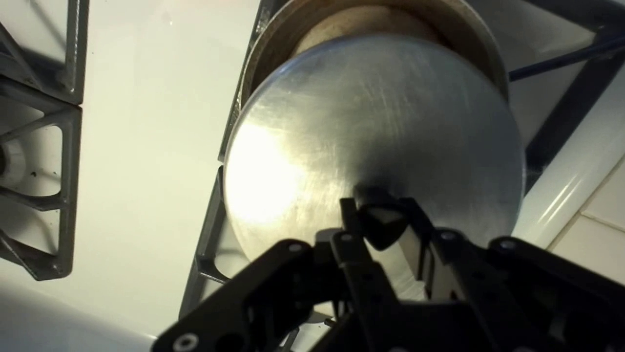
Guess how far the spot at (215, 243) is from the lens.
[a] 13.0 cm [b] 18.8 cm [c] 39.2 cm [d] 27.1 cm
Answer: [c]
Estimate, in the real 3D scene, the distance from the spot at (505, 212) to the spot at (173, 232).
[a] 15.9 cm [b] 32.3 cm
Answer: [b]
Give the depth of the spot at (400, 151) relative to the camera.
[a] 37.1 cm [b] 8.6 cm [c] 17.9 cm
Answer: [c]
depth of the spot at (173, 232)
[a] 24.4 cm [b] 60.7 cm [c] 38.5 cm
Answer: [c]
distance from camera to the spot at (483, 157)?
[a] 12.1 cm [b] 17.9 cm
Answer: [b]
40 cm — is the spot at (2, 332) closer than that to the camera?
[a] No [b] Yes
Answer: [a]
